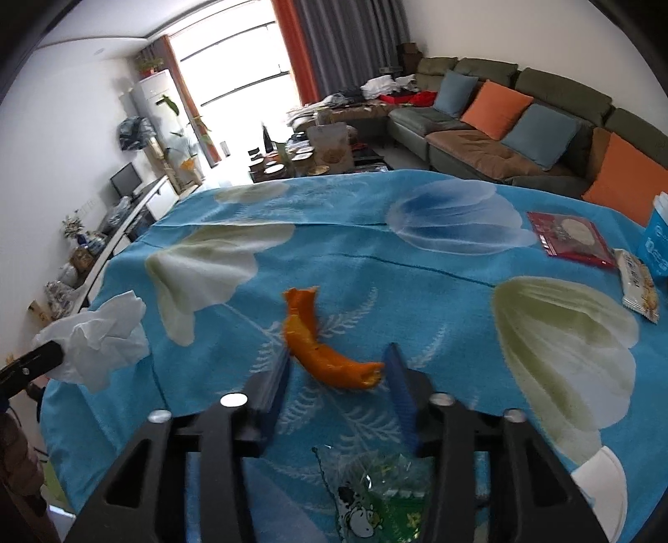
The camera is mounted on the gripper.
Input: Is it the case that the point at (423, 156) lies farther from the camera than the curved orange peel seen at (317, 346)?
Output: yes
Input: Depth estimate for the point at (225, 121), please. (in mm)
Output: 2569 millimetres
Input: Which is further off, the point at (240, 431) or the point at (246, 139)?
Output: the point at (246, 139)
Input: Is the point at (160, 293) or is the point at (243, 97) the farther one from the camera?
Output: the point at (243, 97)
